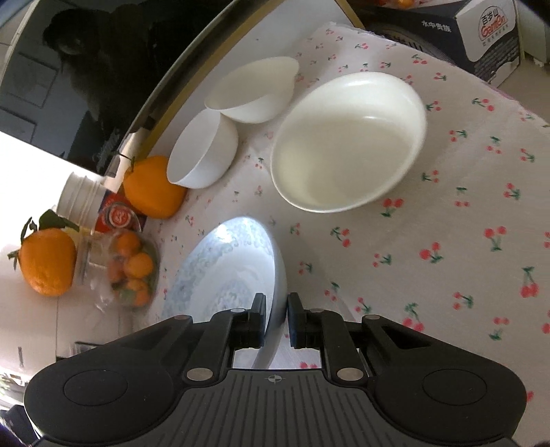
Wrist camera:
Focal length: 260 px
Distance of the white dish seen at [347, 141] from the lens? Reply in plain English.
In this image, the depth of the white dish seen at [347, 141] is roughly 19.9 centimeters.
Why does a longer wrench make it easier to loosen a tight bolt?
A longer handle provides more leverage, so the same force produces a greater turning effect.
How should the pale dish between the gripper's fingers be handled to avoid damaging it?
It should be gripped gently but securely by its rim and lowered slowly onto the surface.
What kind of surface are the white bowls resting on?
A table surface with a floral pattern
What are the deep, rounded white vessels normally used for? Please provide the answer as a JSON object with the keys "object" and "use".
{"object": "bowl", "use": "holding or serving food"}
